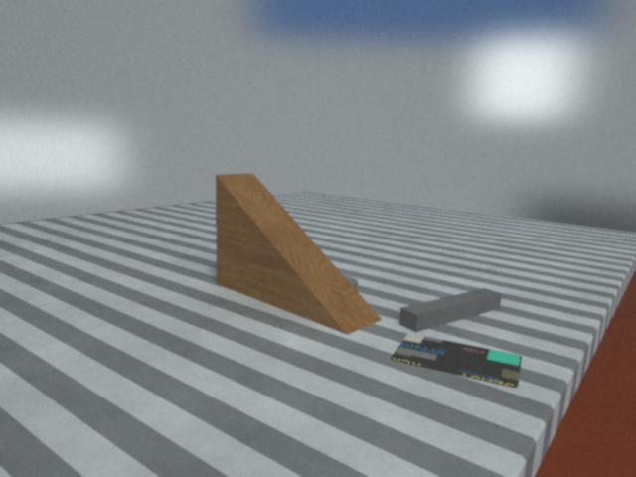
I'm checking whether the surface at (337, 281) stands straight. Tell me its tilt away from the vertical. roughly 57 degrees
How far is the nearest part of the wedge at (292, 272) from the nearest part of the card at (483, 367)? roughly 3.3cm
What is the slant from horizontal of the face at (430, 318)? roughly 90 degrees
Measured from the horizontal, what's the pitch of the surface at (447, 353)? roughly 0 degrees
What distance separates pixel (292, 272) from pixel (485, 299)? roughly 18.0cm
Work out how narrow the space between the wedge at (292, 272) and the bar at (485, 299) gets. roughly 1.6cm
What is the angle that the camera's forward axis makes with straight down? roughly 78 degrees
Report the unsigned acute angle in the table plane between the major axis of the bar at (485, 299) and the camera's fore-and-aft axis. roughly 54 degrees
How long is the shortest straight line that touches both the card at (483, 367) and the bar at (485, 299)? roughly 0.5cm
